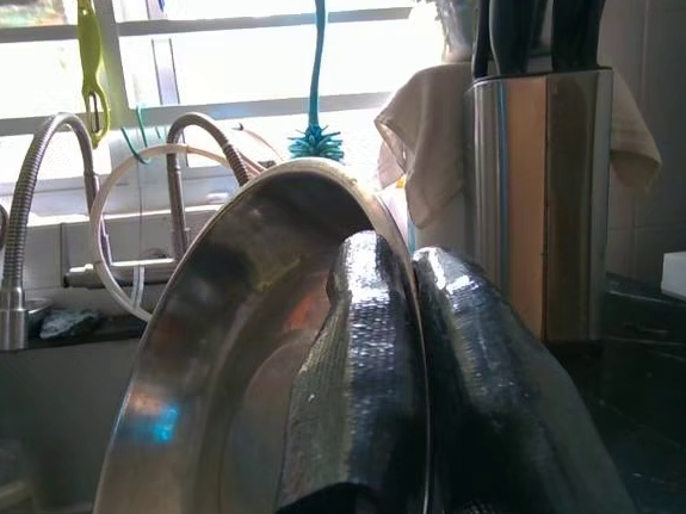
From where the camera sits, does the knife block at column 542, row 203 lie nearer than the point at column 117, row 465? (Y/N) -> N.
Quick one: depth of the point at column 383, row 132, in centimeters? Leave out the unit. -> 52.1
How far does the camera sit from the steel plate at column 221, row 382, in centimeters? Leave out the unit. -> 21.5
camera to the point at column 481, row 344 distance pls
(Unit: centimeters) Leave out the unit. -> 6.4
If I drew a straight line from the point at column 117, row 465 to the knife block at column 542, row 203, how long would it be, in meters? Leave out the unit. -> 0.342
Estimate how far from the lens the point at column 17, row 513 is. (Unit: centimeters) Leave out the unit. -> 53.2
